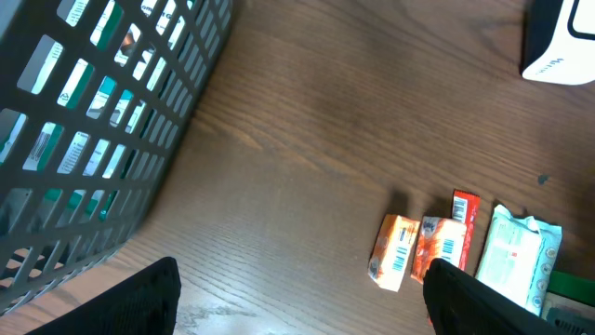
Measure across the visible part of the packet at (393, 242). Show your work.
Physical size ≈ 7.3 cm
Opposite edges: (380, 286), (402, 217)
Size in the image = √((402 - 380)² + (286 - 217)²) = 72 px
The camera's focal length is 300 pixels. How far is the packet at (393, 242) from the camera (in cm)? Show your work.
Depth = focal length × physical size / size in the image = 300 × 7.3 / 72 = 30.4 cm
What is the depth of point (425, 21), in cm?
39.1
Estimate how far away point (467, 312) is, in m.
0.073
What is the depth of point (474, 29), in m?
0.391
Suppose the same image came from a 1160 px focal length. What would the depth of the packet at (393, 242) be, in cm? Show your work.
Depth = focal length × physical size / size in the image = 1160 × 7.3 / 72 = 117.6 cm
